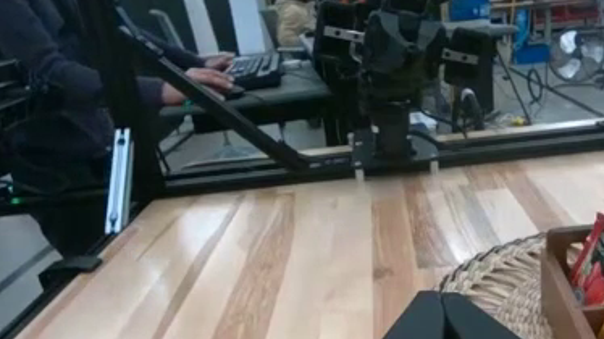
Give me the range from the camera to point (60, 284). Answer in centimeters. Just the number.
58.5
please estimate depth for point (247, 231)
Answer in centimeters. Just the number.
63.8
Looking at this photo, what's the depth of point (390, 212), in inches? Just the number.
24.4
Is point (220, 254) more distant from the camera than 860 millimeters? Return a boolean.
false
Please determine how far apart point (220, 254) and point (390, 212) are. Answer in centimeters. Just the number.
20.0
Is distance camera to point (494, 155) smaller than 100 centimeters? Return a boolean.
true
